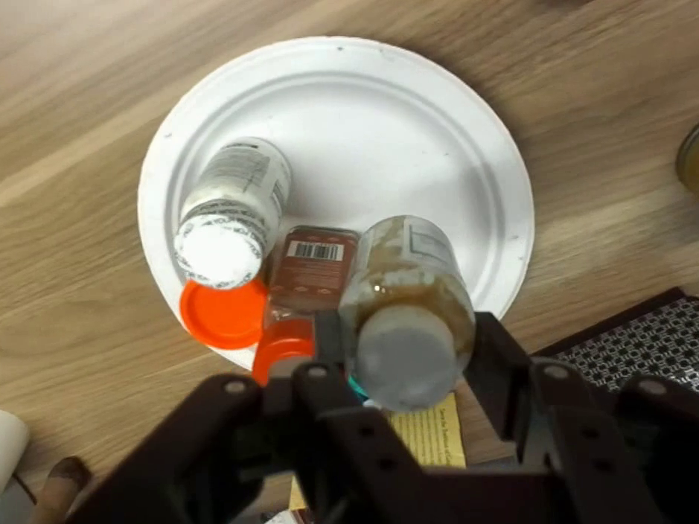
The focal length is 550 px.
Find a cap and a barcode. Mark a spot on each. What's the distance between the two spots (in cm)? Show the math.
Cap: at (407, 363), depth ~ 15.4 cm
Barcode: at (307, 250), depth ~ 29.7 cm
Gap across the image ~ 4.6 cm
Depth gap = 29.7 - 15.4 = 14.3 cm
Distance = sqrt(gap across the image**2 + depth gap**2) = sqrt(4.6**2 + 14.3**2) = 15.0 cm
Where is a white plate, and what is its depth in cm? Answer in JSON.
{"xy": [394, 140], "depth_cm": 28.8}
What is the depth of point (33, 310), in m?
0.386
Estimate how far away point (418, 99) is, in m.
0.264
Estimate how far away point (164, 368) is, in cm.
40.0
